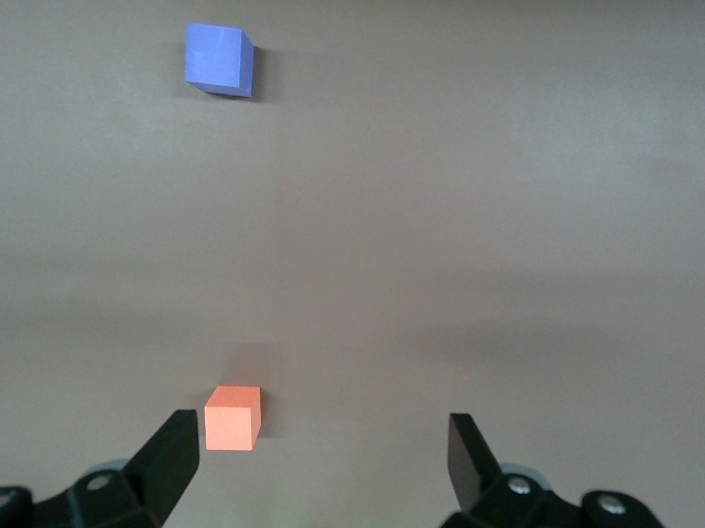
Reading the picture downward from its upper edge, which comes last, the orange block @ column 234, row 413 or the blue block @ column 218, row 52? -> the orange block
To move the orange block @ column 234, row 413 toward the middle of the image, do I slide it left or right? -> right
